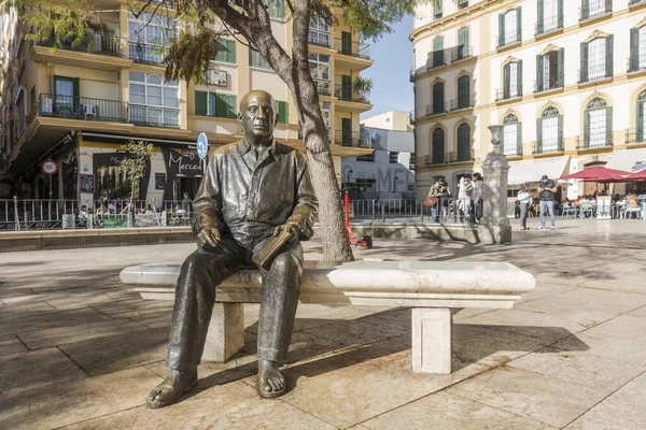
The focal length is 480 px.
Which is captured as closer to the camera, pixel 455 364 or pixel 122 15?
pixel 455 364

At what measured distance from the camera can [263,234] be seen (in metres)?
2.99

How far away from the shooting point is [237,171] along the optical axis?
10.1ft

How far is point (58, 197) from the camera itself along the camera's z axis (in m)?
23.4

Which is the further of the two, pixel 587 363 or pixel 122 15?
pixel 122 15

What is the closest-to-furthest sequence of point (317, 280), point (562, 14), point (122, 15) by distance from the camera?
point (317, 280), point (122, 15), point (562, 14)

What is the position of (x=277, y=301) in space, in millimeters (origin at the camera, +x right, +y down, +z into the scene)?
(-253, 480, 2633)

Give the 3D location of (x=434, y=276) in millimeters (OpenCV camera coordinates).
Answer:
(646, 359, 2760)

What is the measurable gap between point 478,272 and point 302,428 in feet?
4.33

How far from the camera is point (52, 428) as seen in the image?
220cm

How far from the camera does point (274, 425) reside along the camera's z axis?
220 cm

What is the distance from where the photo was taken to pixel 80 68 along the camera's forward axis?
21109 millimetres

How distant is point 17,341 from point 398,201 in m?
10.9

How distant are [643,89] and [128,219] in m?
27.7

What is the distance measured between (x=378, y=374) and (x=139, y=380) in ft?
4.63

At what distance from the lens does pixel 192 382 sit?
2.59m

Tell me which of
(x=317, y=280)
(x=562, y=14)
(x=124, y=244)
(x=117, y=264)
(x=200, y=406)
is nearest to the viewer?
(x=200, y=406)

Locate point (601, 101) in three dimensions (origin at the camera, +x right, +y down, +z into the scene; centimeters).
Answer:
(1651, -674, 2823)

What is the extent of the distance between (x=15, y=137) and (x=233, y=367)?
30911mm

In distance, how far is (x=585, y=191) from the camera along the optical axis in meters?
29.1

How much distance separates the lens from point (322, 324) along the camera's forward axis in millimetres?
4070

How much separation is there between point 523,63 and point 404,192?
1618 centimetres

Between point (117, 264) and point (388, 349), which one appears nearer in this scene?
point (388, 349)
